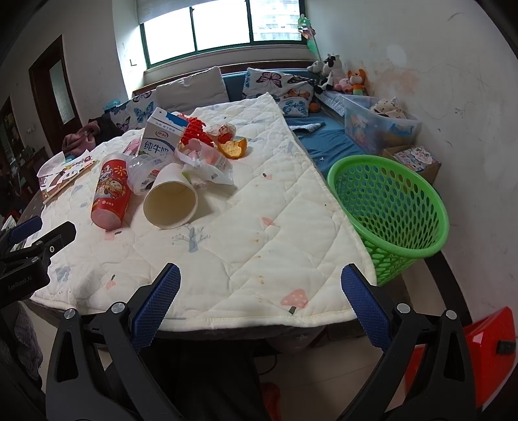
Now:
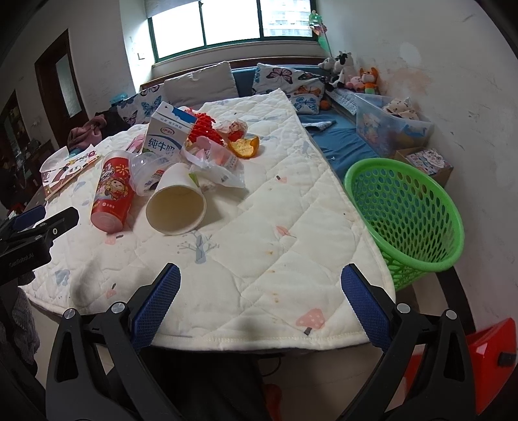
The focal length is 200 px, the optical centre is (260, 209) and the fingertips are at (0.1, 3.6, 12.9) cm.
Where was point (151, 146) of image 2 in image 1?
[146, 149]
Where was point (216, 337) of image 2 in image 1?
[207, 317]
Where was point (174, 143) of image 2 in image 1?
[168, 145]
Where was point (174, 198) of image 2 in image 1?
[168, 196]
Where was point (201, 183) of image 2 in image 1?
[193, 181]
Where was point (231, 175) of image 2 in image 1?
[221, 173]
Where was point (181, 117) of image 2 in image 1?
[174, 121]
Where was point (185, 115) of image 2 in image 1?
[177, 119]
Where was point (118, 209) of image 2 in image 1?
[116, 206]
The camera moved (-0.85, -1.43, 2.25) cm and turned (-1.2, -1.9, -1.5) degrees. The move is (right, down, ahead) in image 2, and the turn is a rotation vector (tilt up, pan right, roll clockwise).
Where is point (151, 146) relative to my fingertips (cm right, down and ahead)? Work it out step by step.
Same point in image 1: (146, 149)
Lens distortion: too large to triangulate
Depth by eye ~ 27.3 cm
Right of the camera ~ -17.4 cm
Down from the camera ~ -9.9 cm
From the fingertips = (right, down, depth) - fingertips = (-17.4, -9.9, 27.3) - (0.1, 3.6, 12.9) = (-17.5, -13.5, 14.4) cm
Would closing now pinch that exact spot? no
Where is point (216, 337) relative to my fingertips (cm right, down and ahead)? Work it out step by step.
Same point in image 1: (207, 317)
Lens distortion: too large to triangulate
Depth by eye ~ 14.5 cm
Right of the camera ~ -3.9 cm
Down from the camera ~ 11.2 cm
From the fingertips = (right, down, depth) - fingertips = (-3.9, 11.2, 14.5) - (0.1, 3.6, 12.9) = (-4.0, 7.6, 1.6) cm
Would closing now pinch that exact spot? no
